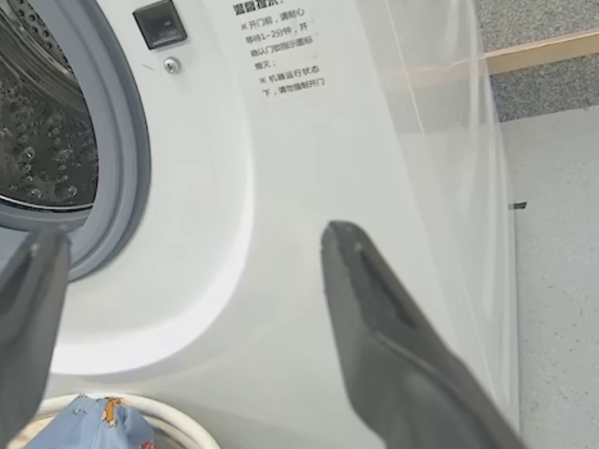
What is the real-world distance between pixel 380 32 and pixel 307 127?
0.181 ft

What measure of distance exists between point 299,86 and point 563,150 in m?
0.72

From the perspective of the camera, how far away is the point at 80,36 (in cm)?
31.1

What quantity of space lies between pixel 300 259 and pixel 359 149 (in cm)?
8.4

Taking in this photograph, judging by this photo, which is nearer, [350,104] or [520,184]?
[350,104]

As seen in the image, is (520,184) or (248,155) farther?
(520,184)

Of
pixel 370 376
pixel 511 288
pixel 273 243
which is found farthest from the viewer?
pixel 511 288

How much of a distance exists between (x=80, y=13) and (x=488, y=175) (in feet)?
1.43

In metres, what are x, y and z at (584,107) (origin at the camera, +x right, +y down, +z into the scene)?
(0.404, -0.171, 0.964)

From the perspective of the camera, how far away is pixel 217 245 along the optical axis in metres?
0.40

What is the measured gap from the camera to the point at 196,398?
49.2 centimetres

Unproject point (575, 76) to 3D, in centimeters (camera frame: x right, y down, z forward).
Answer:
(38.2, -21.0, 93.3)

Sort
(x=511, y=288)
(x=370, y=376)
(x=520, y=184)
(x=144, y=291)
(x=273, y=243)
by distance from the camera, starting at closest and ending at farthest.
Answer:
1. (x=370, y=376)
2. (x=273, y=243)
3. (x=144, y=291)
4. (x=511, y=288)
5. (x=520, y=184)

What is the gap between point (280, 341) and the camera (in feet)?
1.38

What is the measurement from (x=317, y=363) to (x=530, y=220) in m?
0.50

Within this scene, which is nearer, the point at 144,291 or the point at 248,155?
the point at 248,155

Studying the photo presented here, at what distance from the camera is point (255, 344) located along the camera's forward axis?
428 mm

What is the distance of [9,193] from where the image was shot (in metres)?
0.54

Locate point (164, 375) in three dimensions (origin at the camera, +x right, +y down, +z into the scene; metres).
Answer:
(-0.103, 0.114, 0.482)

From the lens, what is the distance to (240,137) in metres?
0.33

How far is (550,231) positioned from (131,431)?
0.56 metres

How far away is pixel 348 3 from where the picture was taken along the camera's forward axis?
10.26 inches

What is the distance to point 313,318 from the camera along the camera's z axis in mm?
396
